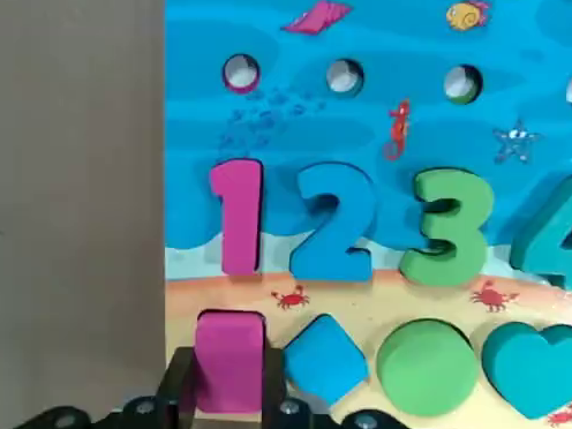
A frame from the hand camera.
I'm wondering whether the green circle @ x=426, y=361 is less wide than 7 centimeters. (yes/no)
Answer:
yes
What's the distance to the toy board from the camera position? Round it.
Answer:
about 14 centimeters
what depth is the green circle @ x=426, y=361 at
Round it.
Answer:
about 15 centimeters
